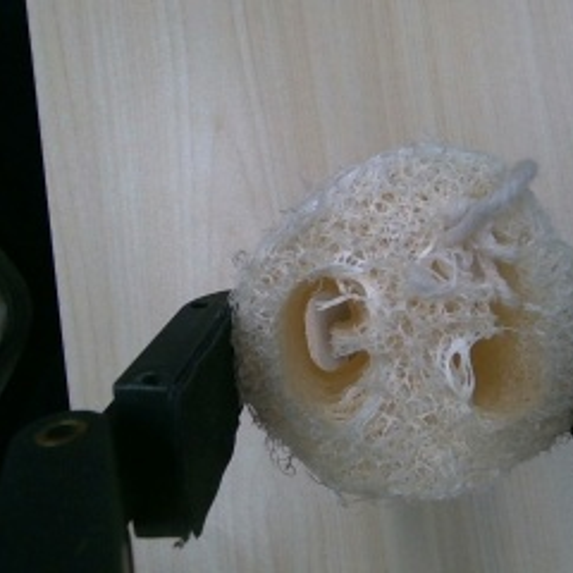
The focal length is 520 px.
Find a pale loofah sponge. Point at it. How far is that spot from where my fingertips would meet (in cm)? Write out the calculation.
Where the fingertips would meet: at (391, 316), depth ≈ 11.2 cm
Pale loofah sponge: at (411, 302), depth ≈ 7.2 cm
Forward = object depth - fingertip depth = 7.2 - 11.2 = -4.0 cm
Right of the fingertips ≈ 0.0 cm
Down from the fingertips ≈ -0.4 cm
Distance = sqrt(forward^2 + right^2 + down^2) = sqrt((-4.0)^2 + 0.0^2 + (-0.4)^2) = 4.0 cm
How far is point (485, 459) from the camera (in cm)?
7.5
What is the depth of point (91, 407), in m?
0.19
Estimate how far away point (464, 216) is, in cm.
6.9
